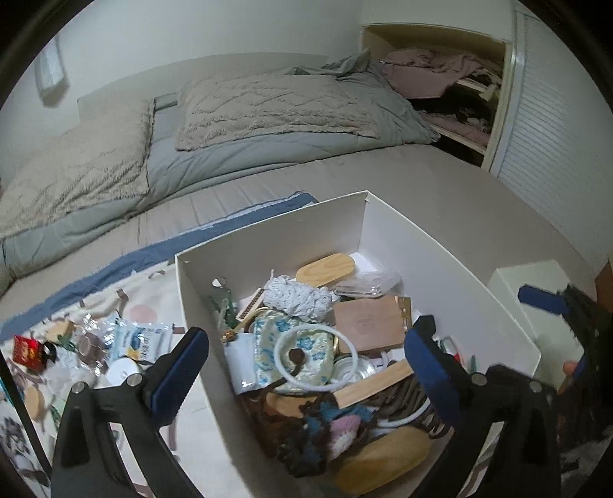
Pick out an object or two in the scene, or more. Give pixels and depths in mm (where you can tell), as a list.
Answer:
- brown notebook [367,324]: 248 mm
- wooden lid [34,400]
- floral pouch [267,337]: 230 mm
- white cardboard box [459,268]: 211 mm
- red box [27,351]

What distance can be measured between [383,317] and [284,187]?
435 mm

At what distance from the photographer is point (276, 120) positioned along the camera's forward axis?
0.616 meters

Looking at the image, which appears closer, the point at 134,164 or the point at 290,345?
the point at 290,345

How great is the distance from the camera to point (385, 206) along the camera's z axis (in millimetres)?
287

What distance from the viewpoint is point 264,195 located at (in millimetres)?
547

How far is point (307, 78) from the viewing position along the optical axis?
0.725 m

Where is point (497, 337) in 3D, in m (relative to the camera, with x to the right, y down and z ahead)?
(0.206, 0.080, 0.179)

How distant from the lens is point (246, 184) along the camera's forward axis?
1.951ft

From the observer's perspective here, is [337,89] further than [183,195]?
Yes

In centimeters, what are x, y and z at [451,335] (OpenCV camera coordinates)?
(18.7, 9.3, 24.8)

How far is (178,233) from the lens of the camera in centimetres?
45.1

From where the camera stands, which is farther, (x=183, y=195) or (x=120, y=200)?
(x=183, y=195)

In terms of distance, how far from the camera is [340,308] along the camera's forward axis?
265 millimetres

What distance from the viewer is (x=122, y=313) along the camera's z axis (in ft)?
0.899

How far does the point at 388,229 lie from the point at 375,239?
37mm

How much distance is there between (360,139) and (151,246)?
71.7 centimetres

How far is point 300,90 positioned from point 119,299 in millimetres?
810
